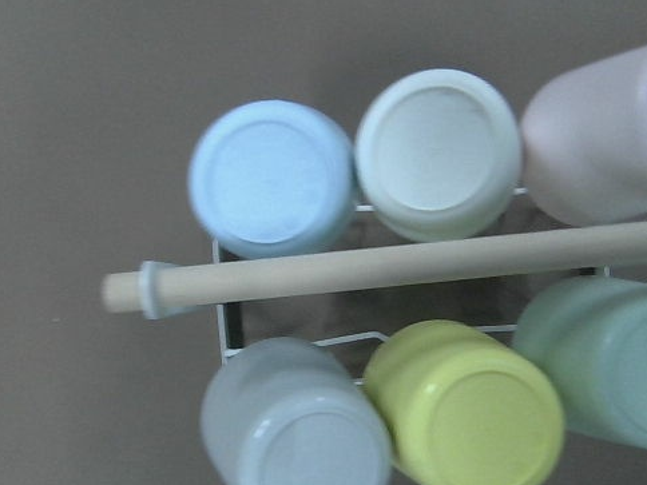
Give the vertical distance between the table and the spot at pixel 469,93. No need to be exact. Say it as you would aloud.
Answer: fifteen centimetres
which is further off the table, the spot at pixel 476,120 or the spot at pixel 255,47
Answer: the spot at pixel 476,120
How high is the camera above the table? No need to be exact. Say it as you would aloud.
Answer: thirty-seven centimetres
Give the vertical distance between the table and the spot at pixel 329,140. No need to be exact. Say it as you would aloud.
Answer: fourteen centimetres
